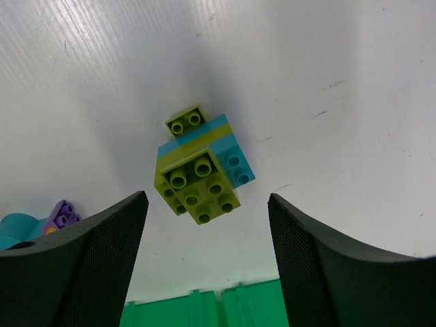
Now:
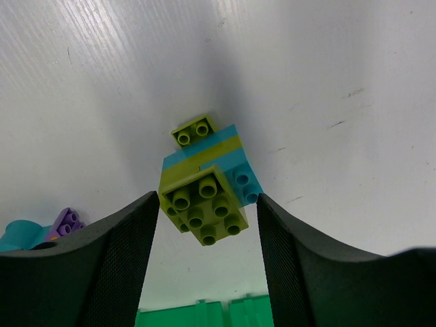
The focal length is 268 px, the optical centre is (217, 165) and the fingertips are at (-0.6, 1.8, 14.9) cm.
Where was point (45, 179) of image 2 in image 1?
[41, 172]
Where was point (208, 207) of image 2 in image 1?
[203, 187]
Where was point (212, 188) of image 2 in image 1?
[207, 166]
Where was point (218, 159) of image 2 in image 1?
[210, 144]
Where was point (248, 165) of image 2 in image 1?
[239, 148]
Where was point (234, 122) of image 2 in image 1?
[224, 112]
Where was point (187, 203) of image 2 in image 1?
[183, 181]
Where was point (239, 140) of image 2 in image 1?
[229, 127]
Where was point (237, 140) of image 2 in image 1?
[228, 127]
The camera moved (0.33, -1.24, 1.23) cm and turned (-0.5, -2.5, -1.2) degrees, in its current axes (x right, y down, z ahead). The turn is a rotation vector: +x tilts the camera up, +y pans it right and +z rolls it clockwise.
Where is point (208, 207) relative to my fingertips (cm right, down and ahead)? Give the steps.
In image 1: (203, 187)
Lens distortion: small
Without the rotation = (203, 187) rotated by (0.5, 2.5, 1.2) degrees = (214, 184)
Disparity in y = 184 - 207 = -23 px
Pixels from centre = 184 - 165 = 19 px
Depth = (focal length · move down - pixels from centre · move ahead) / disparity = (268 · (-1.24) - 19 · 1.23) / (-23) = (-332.32 - 23.37) / (-23) = -355.69 / (-23) = 15.5 cm
Right of the camera = (x - centre x) · depth / focal length = (208 - 217) · 15.5 / 268 = -0.5 cm
Down from the camera = (y - centre y) · depth / focal length = (207 - 165) · 15.5 / 268 = 2.4 cm
Offset = (right, down, depth) - fingertips = (-0.5, 2.4, 15.5) - (-0.6, 1.8, 14.9) = (0.1, 0.6, 0.6) cm
Would closing now pinch that exact spot? yes
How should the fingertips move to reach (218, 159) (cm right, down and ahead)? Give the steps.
In image 1: (210, 144)
Lens distortion: small
Without the rotation = (210, 144) rotated by (0.5, 2.5, 1.2) degrees = (222, 142)
Disparity in y = 142 - 159 = -17 px
Pixels from centre = 142 - 165 = -23 px
Depth = (focal length · move down - pixels from centre · move ahead) / disparity = (268 · (-1.24) - (-23) · 1.23) / (-17) = (-332.32 - (-28.29)) / (-17) = -304.03 / (-17) = 17.9 cm
Right of the camera = (x - centre x) · depth / focal length = (218 - 217) · 17.9 / 268 = 0.1 cm
Down from the camera = (y - centre y) · depth / focal length = (159 - 165) · 17.9 / 268 = -0.4 cm
Offset = (right, down, depth) - fingertips = (0.1, -0.4, 17.9) - (-0.6, 1.8, 14.9) = (0.7, -2.2, 3.0) cm
Would closing now pinch that exact spot? no
